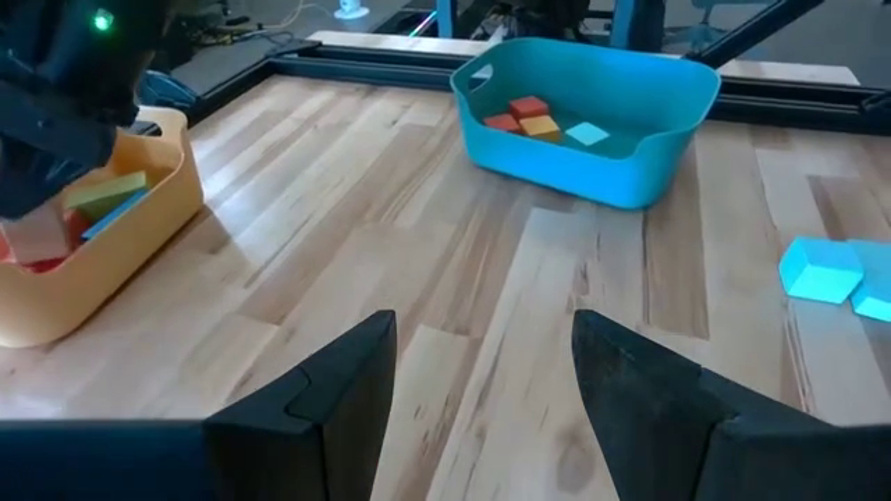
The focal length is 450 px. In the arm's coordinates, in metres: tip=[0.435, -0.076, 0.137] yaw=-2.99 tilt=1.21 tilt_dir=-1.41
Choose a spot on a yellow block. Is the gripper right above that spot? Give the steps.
Yellow block: at (539, 125)
Spot straight below the gripper: below the image
Error right in the image ~ 0.071 m
Error up in the image ~ 0.326 m
Image right, in the arm's axes = (cos(yaw), sin(yaw)) = (cos(-2.99), sin(-2.99)) = (-0.989, -0.151)
Image up, in the arm's axes = (-sin(yaw), cos(yaw)) = (0.151, -0.989)
Move = error right * image right + error up * image up = 0.071 * (-0.989, -0.151) + 0.326 * (0.151, -0.989) = (-0.021, -0.333) m
Target = tip + move = (0.435, -0.076) + (-0.021, -0.333) = (0.414, -0.409) m
Length of the move = sqrt((-0.021)**2 + (-0.333)**2) = 0.334 m
Lined up (within 0.02 m)? 0.334 >= 0.02, so no
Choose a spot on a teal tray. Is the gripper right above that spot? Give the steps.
Teal tray: at (645, 95)
Spot straight below the gripper: below the image
Error right in the image ~ 0.174 m
Error up in the image ~ 0.352 m
Image right, in the arm's axes = (cos(yaw), sin(yaw)) = (cos(-2.99), sin(-2.99)) = (-0.989, -0.151)
Image up, in the arm's axes = (-sin(yaw), cos(yaw)) = (0.151, -0.989)
Move = error right * image right + error up * image up = 0.174 * (-0.989, -0.151) + 0.352 * (0.151, -0.989) = (-0.119, -0.374) m
Target = tip + move = (0.435, -0.076) + (-0.119, -0.374) = (0.316, -0.450) m
Length of the move = sqrt((-0.119)**2 + (-0.374)**2) = 0.392 m
Lined up (within 0.02 m)? 0.392 >= 0.02, so no
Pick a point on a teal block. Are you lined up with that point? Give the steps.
Teal block: at (822, 269)
Spot straight below the gripper: below the image
Error right in the image ~ 0.219 m
Error up in the image ~ 0.135 m
Image right, in the arm's axes = (cos(yaw), sin(yaw)) = (cos(-2.99), sin(-2.99)) = (-0.989, -0.151)
Image up, in the arm's axes = (-sin(yaw), cos(yaw)) = (0.151, -0.989)
Move = error right * image right + error up * image up = 0.219 * (-0.989, -0.151) + 0.135 * (0.151, -0.989) = (-0.196, -0.167) m
Target = tip + move = (0.435, -0.076) + (-0.196, -0.167) = (0.239, -0.243) m
Length of the move = sqrt((-0.196)**2 + (-0.167)**2) = 0.257 m
Lined up (within 0.02 m)? 0.257 >= 0.02, so no
